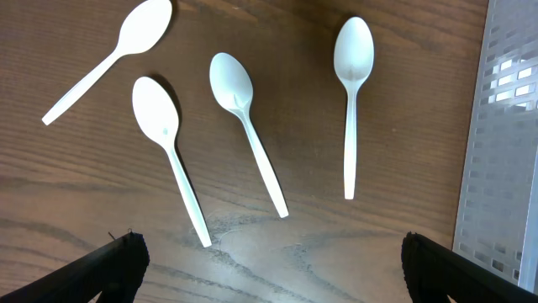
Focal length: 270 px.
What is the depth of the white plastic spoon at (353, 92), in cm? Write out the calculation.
Real size ≈ 16.8 cm
Endpoints: (353, 17), (353, 196)
Size in the image = 196 − 17 = 179 px
Depth = focal length × real size ÷ size in the image = 270 × 16.8 ÷ 179 = 25.3 cm
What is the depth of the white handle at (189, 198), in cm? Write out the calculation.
Real size ≈ 9.8 cm
Endpoints: (170, 150), (208, 245)
Size in the image = √((208 − 170)² + (245 − 150)²) = 102 px
Depth = focal length × real size ÷ size in the image = 270 × 9.8 ÷ 102 = 25.9 cm
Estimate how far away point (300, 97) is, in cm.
26.4
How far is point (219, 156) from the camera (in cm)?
26.3
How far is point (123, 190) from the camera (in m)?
0.26
